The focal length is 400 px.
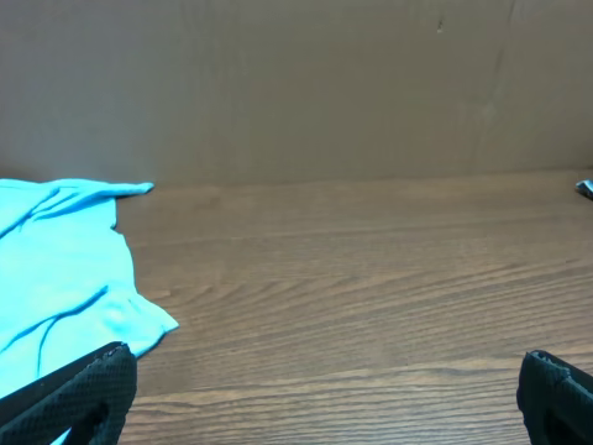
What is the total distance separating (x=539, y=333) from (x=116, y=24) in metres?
0.56

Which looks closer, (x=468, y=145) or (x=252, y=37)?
(x=252, y=37)

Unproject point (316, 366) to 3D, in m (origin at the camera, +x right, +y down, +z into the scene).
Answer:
(0.016, 0.111, 0.309)

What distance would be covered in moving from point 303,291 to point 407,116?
33.4 cm

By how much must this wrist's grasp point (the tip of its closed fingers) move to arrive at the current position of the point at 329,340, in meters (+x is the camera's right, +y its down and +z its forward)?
(0.020, 0.064, 0.236)

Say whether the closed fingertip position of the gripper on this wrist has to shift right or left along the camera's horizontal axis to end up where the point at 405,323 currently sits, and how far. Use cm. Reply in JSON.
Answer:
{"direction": "right", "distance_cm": 8.9}

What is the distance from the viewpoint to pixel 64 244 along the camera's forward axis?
45.5cm

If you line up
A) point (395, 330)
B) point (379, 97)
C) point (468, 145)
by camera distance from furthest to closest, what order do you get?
1. point (468, 145)
2. point (379, 97)
3. point (395, 330)

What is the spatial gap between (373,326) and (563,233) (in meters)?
0.30

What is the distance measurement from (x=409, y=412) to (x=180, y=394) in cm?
16.1

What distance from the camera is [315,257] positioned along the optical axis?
438 mm

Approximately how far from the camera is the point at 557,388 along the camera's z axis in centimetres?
7.6

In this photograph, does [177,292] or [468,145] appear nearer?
[177,292]

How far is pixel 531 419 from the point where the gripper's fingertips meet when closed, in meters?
0.05

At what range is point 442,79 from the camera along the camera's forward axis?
0.56m

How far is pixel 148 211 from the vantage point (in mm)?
538

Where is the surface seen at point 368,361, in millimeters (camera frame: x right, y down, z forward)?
(57, 109, 310)

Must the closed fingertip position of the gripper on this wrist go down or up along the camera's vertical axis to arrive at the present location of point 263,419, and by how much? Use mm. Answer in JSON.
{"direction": "down", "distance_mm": 98}

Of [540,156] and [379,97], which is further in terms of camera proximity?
[540,156]

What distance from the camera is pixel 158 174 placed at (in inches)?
23.68

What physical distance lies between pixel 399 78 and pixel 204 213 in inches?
12.76

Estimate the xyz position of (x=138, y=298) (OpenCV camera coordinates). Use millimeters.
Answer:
(-142, 69, 377)

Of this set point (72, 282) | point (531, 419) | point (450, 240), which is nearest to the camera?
point (531, 419)

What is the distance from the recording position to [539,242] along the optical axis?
17.77 inches

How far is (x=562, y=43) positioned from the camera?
54.1 cm

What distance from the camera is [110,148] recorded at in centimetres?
57.4

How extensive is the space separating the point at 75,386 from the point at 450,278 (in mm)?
378
